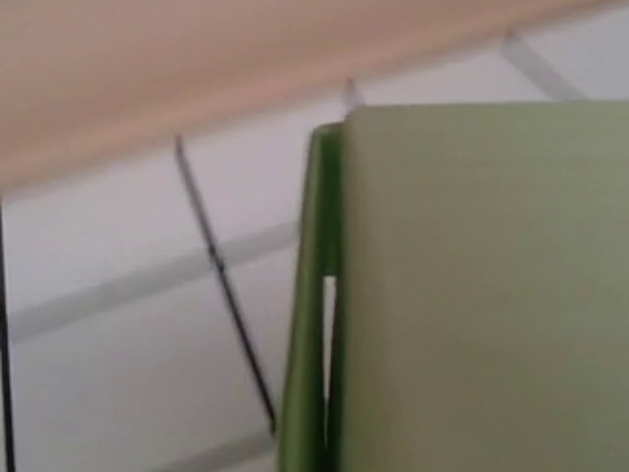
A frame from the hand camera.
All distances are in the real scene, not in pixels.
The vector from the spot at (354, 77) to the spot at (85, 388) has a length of 0.233 metres.
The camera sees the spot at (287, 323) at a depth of 0.313 metres.
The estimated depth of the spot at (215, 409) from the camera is 0.289 metres.
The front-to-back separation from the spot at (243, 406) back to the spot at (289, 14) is 0.144 metres.
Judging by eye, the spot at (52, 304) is 0.342 metres from the camera.
